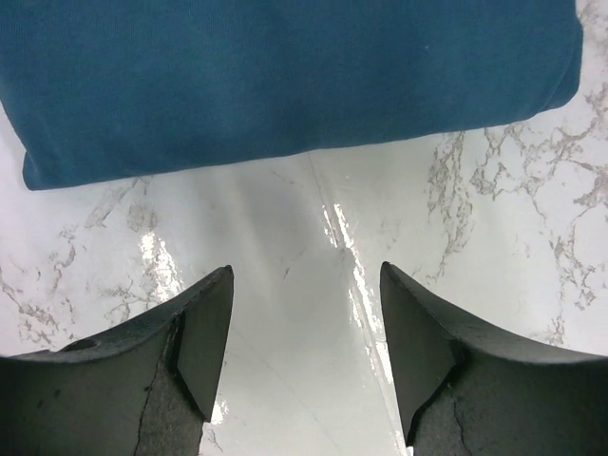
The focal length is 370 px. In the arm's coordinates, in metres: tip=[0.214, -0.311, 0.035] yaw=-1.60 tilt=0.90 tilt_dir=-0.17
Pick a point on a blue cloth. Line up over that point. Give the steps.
Blue cloth: at (119, 89)
Where the gripper would land: (297, 270)
Error right in the picture ≈ -0.067 m
Error up in the picture ≈ 0.068 m
Picture right, in the arm's axes = (cos(yaw), sin(yaw)) = (cos(-1.60), sin(-1.60)) = (-0.029, -1.000)
Picture up, in the arm's axes = (-sin(yaw), cos(yaw)) = (1.000, -0.029)
Move = error right × picture right + error up × picture up = -0.067 × (-0.029, -1.000) + 0.068 × (1.000, -0.029) = (0.070, 0.065) m
Goal = tip + move = (0.214, -0.311) + (0.070, 0.065) = (0.284, -0.246) m
Length of the move = √(0.070² + 0.065²) = 0.096 m
Lined up before the move (within 0.02 m)? 0.096 ≥ 0.02, so no
